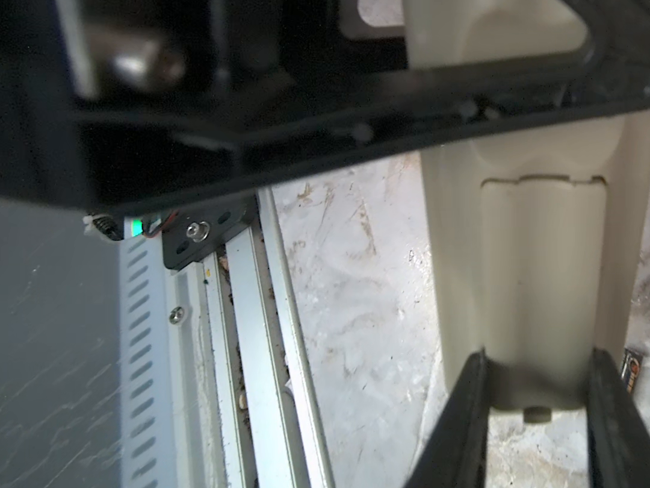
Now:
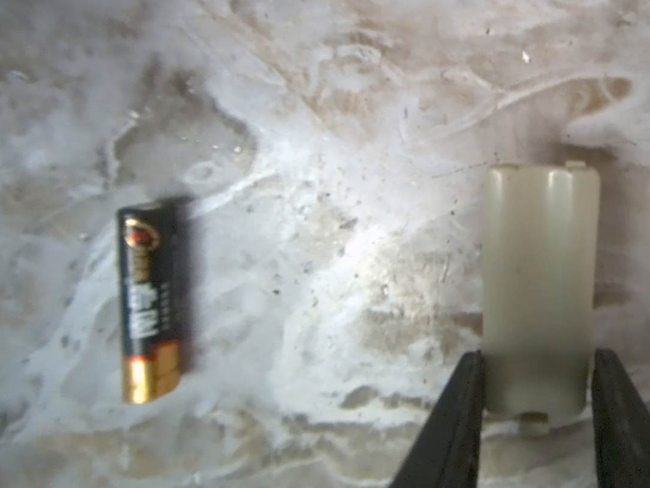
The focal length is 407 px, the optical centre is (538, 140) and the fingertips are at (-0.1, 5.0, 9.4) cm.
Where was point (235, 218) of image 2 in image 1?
out of view
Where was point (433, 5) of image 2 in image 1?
out of view
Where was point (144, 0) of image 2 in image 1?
out of view
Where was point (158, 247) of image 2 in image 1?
[636, 376]
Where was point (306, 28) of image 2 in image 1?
out of view
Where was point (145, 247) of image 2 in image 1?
[634, 374]
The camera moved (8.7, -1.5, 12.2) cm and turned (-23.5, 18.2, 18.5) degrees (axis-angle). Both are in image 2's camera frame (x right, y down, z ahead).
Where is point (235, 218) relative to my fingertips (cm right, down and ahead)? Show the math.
Same point in image 1: out of view, so can't triangulate
Depth by eye ≈ 10.2 cm
Right of the camera ≈ -7.6 cm
Down from the camera ≈ 1.8 cm
From the fingertips = (right, down, depth) − fingertips = (-7.6, 1.8, 10.2) − (-0.1, 5.0, 9.4) = (-7.5, -3.2, 0.8) cm
Between the fingers? no
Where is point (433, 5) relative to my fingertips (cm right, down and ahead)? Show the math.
Same point in image 1: out of view, so can't triangulate
Depth by eye ≈ 9.9 cm
Right of the camera ≈ -2.6 cm
Down from the camera ≈ -3.1 cm
From the fingertips = (right, down, depth) − fingertips = (-2.6, -3.1, 9.9) − (-0.1, 5.0, 9.4) = (-2.5, -8.1, 0.5) cm
Between the fingers? no
